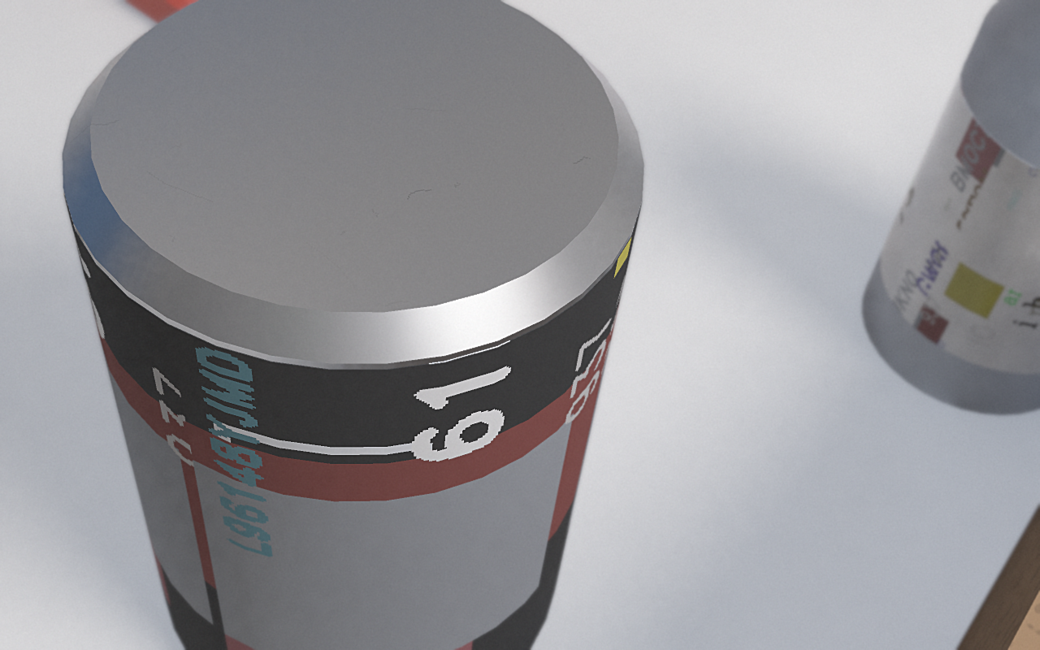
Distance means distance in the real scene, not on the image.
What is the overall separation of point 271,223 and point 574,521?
125 millimetres

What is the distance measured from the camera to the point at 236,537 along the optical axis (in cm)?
17.0

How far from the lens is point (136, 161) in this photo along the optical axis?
15.0cm

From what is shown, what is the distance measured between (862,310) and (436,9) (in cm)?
15.8

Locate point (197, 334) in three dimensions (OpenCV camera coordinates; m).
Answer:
(-0.036, 0.001, 0.139)

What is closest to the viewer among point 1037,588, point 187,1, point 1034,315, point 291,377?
point 291,377

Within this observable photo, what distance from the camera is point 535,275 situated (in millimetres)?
144

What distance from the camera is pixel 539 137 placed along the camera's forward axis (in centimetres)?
15.9

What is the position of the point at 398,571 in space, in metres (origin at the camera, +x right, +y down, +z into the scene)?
(-0.017, 0.034, 0.173)

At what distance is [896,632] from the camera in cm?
24.2

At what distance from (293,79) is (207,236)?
0.030m

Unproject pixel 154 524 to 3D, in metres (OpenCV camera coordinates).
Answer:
(-0.055, 0.030, 0.190)

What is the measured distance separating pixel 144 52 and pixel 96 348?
121 millimetres

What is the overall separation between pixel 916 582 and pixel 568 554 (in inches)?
2.75

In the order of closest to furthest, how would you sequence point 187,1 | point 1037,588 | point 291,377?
point 291,377 → point 1037,588 → point 187,1

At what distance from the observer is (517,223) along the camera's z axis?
14.9 cm

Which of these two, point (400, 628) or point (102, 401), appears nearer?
point (400, 628)

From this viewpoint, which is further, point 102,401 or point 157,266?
point 102,401

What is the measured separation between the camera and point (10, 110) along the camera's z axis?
31.7 centimetres

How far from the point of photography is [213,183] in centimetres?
14.9

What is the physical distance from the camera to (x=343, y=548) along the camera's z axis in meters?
0.167

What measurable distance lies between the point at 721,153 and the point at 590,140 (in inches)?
6.99
